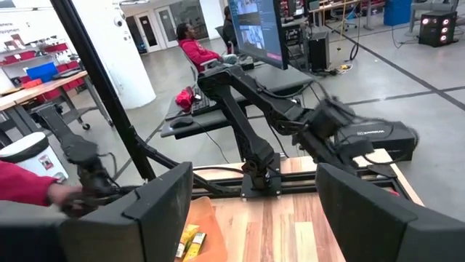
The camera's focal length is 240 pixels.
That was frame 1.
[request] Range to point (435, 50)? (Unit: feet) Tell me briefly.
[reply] The camera is 12.1 feet from point (435, 50).
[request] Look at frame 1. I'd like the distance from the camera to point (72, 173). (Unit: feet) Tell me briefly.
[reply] Somewhere near 9.7 feet.
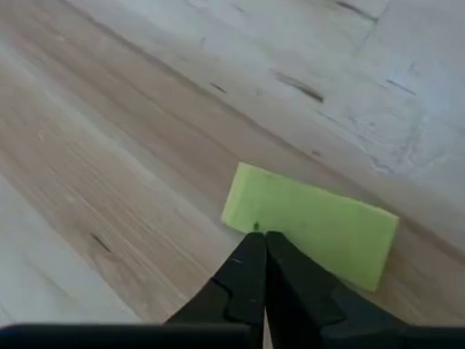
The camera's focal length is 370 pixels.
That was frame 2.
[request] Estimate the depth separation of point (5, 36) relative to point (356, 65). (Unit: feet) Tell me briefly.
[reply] Around 0.2 feet, I think.
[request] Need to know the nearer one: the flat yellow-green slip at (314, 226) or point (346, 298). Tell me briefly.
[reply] Point (346, 298) is the nearer one.
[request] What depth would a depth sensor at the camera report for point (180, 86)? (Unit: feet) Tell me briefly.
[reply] Somewhere near 0.4 feet.
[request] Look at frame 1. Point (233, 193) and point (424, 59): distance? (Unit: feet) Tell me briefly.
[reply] Approximately 13.7 feet.
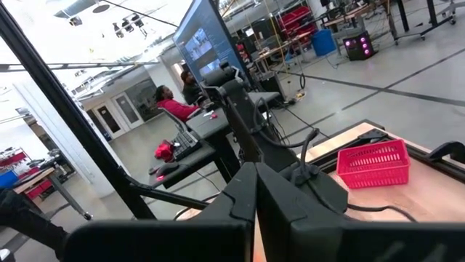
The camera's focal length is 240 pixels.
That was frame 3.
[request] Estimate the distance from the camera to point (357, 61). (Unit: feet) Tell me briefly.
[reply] 14.6 feet, roughly.
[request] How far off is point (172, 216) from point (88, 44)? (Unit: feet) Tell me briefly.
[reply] Roughly 11.9 feet.
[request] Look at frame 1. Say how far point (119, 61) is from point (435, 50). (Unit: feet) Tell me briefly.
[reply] The distance is about 16.8 feet.
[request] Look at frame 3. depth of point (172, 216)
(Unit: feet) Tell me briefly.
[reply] 8.1 feet or so.
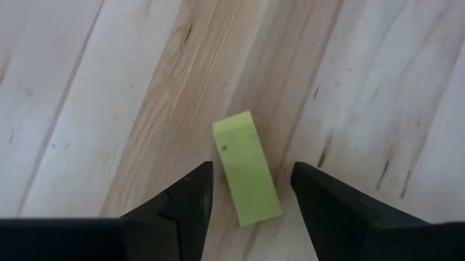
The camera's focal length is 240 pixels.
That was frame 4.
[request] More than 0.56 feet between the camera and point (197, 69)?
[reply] no
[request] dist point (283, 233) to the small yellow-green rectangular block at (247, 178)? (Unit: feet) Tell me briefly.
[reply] The distance is about 0.1 feet.
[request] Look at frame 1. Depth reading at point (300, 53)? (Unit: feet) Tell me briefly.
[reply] Around 13.5 feet.
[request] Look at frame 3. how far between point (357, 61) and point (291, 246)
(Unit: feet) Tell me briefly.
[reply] roughly 17.0 feet
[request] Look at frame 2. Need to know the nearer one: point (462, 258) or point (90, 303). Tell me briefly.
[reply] Point (462, 258) sits closer.
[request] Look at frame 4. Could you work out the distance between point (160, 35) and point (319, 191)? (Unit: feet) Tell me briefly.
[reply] Just about 0.3 feet.
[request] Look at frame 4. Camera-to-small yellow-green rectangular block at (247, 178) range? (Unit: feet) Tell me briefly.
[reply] Around 0.3 feet.
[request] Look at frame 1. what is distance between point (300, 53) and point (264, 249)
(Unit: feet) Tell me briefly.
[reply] 13.3 feet or so.
